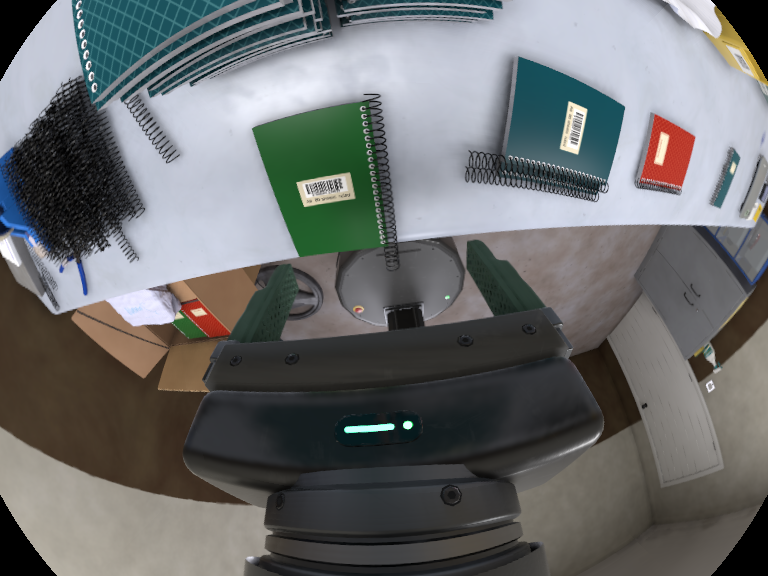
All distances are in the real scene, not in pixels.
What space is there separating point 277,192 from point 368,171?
3.37 inches

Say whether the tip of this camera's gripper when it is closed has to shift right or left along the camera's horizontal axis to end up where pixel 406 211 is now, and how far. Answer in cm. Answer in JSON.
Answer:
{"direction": "right", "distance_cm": 2.5}

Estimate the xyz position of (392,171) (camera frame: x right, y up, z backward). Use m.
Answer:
(0.008, 0.105, -0.221)

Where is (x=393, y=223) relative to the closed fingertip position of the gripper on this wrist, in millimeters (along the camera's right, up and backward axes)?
(12, 50, -95)

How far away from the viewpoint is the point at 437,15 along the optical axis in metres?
0.104

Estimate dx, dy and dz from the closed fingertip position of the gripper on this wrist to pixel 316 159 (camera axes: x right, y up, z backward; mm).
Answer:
(-54, 93, -34)

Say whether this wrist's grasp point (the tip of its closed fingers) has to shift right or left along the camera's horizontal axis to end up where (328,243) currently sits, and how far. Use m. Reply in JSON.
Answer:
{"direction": "left", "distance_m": 0.054}

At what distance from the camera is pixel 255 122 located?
17.2 cm

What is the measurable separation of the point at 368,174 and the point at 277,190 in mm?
84

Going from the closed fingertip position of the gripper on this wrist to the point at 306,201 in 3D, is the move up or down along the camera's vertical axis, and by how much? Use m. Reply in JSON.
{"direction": "up", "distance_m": 0.065}

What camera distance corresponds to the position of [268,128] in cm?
17.2

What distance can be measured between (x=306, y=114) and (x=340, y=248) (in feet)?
0.456

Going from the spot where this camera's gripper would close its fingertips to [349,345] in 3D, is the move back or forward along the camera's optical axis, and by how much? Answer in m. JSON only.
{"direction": "back", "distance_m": 0.088}

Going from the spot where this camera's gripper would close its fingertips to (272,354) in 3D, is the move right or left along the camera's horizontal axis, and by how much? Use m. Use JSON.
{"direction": "left", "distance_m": 0.032}

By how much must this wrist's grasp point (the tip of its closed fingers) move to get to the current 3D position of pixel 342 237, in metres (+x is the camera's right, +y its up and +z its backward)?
(-0.039, 0.036, -0.095)

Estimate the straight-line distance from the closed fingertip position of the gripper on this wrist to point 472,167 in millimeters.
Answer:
134

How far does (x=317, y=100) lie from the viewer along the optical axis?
0.548 ft

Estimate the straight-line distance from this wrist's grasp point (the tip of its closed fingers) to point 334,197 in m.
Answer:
0.101

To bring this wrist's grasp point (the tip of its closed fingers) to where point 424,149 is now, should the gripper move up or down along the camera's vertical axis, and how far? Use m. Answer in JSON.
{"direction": "up", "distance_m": 0.107}

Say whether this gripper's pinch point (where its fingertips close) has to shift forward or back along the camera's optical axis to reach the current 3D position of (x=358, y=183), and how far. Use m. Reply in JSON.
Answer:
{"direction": "forward", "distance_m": 0.053}
